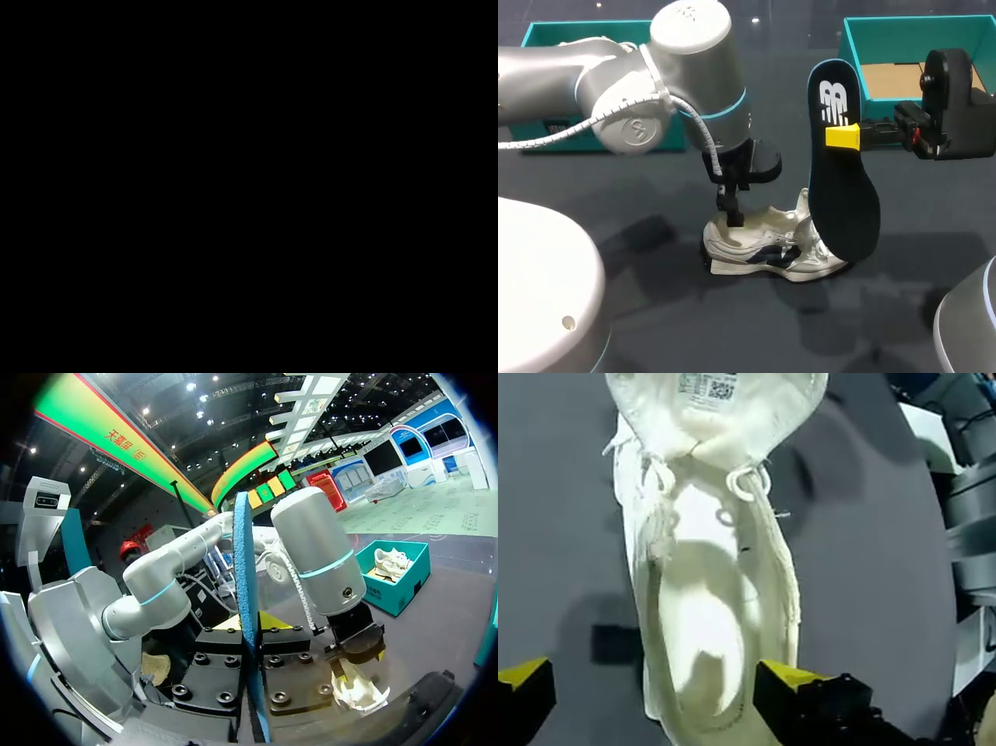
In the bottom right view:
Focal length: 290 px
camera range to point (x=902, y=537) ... 286 mm.
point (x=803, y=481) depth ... 257 mm.
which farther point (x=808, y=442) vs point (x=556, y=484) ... Point (x=808, y=442).
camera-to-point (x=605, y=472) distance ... 206 mm.
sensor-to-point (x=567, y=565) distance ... 187 mm.
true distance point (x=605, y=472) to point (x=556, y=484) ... 43 mm.
